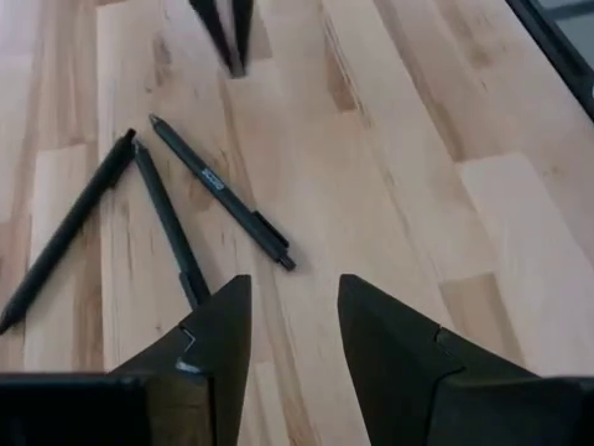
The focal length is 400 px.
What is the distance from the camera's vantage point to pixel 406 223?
0.240 metres

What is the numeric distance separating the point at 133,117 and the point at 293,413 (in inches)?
8.69

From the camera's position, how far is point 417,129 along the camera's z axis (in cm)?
26.9

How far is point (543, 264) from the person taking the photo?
0.229 metres

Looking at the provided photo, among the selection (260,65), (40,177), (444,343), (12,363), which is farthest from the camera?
(260,65)

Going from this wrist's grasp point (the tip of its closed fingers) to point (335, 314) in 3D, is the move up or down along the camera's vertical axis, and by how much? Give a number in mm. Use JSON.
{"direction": "down", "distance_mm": 29}

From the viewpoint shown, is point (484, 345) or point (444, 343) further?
point (484, 345)

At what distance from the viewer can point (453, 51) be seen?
0.299 m

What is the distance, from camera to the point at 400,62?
29.5cm

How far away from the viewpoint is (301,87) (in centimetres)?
28.7

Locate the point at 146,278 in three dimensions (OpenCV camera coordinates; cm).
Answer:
(-8.8, 3.2, 22.6)

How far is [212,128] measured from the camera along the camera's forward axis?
10.72 inches

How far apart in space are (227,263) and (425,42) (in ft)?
0.719

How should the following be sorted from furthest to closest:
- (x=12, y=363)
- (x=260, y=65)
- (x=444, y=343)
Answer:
(x=260, y=65), (x=12, y=363), (x=444, y=343)

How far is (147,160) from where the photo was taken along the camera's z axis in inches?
10.05

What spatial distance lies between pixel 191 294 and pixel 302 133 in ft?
0.420

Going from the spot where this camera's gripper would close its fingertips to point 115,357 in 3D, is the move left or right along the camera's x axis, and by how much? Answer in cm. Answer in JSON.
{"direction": "left", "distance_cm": 9.9}

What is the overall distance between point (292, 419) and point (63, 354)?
0.419ft

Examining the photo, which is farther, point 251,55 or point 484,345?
point 251,55

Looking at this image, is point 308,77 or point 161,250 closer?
point 161,250

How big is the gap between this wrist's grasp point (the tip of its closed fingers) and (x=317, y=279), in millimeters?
117

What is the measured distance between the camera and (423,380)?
0.206ft

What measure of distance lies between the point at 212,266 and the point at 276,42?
0.184 meters

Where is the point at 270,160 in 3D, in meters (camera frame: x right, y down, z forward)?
(-0.018, -0.040, 0.260)

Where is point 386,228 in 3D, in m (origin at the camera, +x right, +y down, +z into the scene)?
(0.052, 0.003, 0.239)

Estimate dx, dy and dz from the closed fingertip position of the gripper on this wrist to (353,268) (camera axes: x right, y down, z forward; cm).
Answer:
(3.0, 0.5, 11.9)

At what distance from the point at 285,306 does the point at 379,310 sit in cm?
14.1
